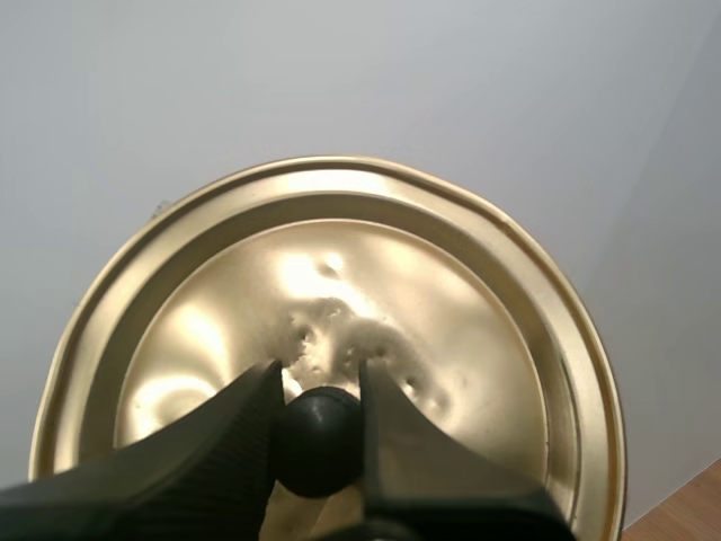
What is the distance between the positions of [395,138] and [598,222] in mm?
229

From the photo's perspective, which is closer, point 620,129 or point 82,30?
point 82,30

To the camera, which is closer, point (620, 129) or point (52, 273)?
point (52, 273)

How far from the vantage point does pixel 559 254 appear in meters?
0.44

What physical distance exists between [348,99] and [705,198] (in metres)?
0.41

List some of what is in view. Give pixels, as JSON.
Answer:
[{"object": "lid", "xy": [338, 282]}]

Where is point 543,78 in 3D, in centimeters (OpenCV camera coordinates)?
(16.6, -18.1, 41.2)

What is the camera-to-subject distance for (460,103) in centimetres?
40.0

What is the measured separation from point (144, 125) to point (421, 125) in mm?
242

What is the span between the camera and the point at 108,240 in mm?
379

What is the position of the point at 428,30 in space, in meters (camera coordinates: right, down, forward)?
(0.054, -0.215, 0.392)

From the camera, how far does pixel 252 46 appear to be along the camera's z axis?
376 mm

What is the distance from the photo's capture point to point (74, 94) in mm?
359

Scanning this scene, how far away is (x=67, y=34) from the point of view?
352 millimetres

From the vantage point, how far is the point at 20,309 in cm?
37.3

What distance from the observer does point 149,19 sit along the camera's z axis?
1.189 ft

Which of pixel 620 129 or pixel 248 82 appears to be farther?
pixel 620 129

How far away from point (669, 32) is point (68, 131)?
57.1cm
